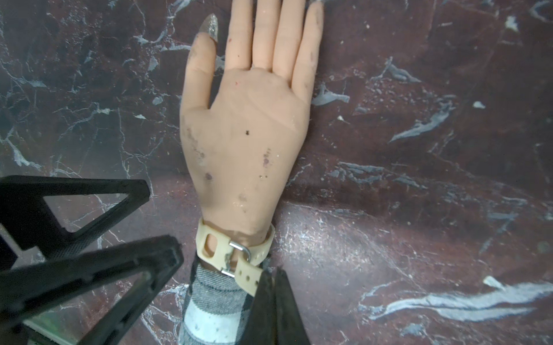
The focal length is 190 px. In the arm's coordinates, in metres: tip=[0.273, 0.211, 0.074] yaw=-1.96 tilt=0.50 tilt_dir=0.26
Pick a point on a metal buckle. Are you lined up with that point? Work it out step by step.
Metal buckle: pixel (237, 246)
Where the gripper would land: (298, 232)
Offset right in the image ~ -0.029 m
Offset up in the image ~ 0.004 m
Image right, in the arm's axes = (cos(yaw), sin(yaw)) = (cos(-1.96), sin(-1.96)) = (-0.379, -0.925)
Image up, in the arm's axes = (-sin(yaw), cos(yaw)) = (0.925, -0.379)
Move = offset right * image right + offset up * image up = -0.029 * (-0.379, -0.925) + 0.004 * (0.925, -0.379) = (0.015, 0.025) m
Goal = tip + move = (0.273, 0.211) + (0.015, 0.025) = (0.288, 0.236) m
Length of the move = sqrt(0.015**2 + 0.025**2) = 0.029 m
Lined up (within 0.02 m)? 0.029 >= 0.02, so no
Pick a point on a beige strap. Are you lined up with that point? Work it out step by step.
Beige strap: pixel (246, 274)
Where the gripper would land: (298, 232)
Offset right in the image ~ -0.017 m
Offset up in the image ~ -0.004 m
Image right, in the arm's axes = (cos(yaw), sin(yaw)) = (cos(-1.96), sin(-1.96)) = (-0.379, -0.925)
Image up, in the arm's axes = (-sin(yaw), cos(yaw)) = (0.925, -0.379)
Move = offset right * image right + offset up * image up = -0.017 * (-0.379, -0.925) + (-0.004) * (0.925, -0.379) = (0.003, 0.017) m
Goal = tip + move = (0.273, 0.211) + (0.003, 0.017) = (0.276, 0.228) m
Length of the move = sqrt(0.003**2 + 0.017**2) = 0.017 m
Lined up (within 0.02 m)? 0.017 < 0.02, so yes
